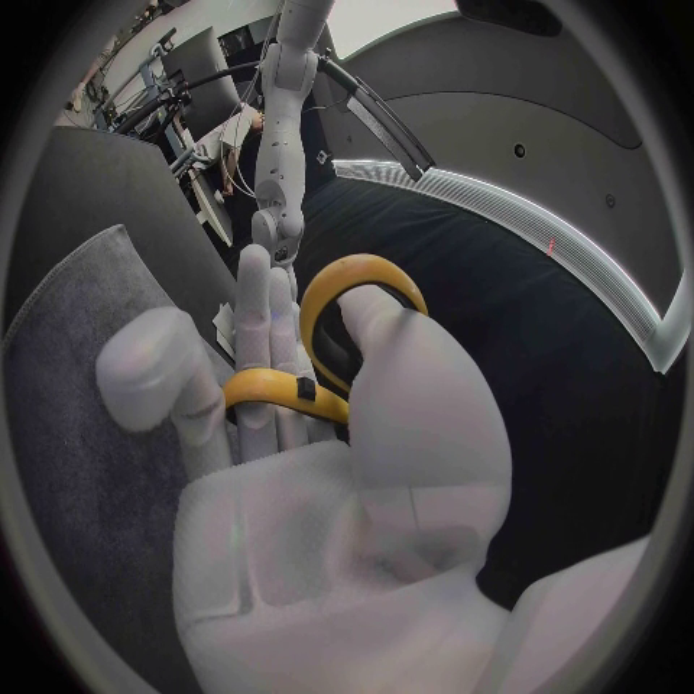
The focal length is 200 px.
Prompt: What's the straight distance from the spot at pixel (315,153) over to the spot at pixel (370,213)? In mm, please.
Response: Approx. 1288 mm.

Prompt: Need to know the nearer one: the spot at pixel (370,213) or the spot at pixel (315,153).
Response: The spot at pixel (370,213).

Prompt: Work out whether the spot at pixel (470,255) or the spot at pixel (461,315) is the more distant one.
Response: The spot at pixel (470,255).

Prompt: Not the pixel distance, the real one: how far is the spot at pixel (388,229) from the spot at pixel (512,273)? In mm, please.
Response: Approx. 992 mm.

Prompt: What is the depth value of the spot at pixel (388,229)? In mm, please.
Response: Approx. 1496 mm.

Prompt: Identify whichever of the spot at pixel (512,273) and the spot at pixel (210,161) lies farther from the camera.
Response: The spot at pixel (210,161).

